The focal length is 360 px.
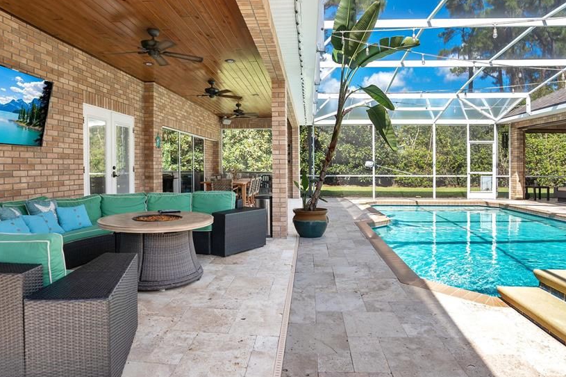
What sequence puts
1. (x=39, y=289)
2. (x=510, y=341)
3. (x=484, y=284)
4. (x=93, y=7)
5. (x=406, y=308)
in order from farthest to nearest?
(x=484, y=284)
(x=93, y=7)
(x=406, y=308)
(x=510, y=341)
(x=39, y=289)

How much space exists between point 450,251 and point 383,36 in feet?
14.6

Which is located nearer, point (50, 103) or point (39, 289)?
point (39, 289)

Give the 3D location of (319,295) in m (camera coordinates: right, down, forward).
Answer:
(0.36, 1.04, 3.50)

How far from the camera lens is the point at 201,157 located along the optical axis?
11.3 meters

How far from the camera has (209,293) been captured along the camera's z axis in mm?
3511

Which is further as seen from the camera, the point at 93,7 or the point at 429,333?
the point at 93,7

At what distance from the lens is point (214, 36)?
4884mm

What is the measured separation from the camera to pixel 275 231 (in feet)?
20.6

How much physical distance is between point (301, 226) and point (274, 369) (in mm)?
3992

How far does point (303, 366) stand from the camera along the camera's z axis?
228 centimetres

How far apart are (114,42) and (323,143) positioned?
9919mm

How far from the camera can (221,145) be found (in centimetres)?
1299

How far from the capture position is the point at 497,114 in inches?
491

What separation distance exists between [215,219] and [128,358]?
260 centimetres

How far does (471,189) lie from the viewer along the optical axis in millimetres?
12929

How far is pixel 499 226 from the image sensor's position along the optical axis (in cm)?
849

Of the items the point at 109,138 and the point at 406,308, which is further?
the point at 109,138

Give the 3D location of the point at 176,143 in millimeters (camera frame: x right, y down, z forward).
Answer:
(-2733, -1159, 9118)

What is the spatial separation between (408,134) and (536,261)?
8666mm

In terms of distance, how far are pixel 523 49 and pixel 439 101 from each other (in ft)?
14.0

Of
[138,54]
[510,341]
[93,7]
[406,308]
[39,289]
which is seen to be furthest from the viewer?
[138,54]

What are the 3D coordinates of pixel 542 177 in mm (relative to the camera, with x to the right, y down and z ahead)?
(9803, -446, 13542)
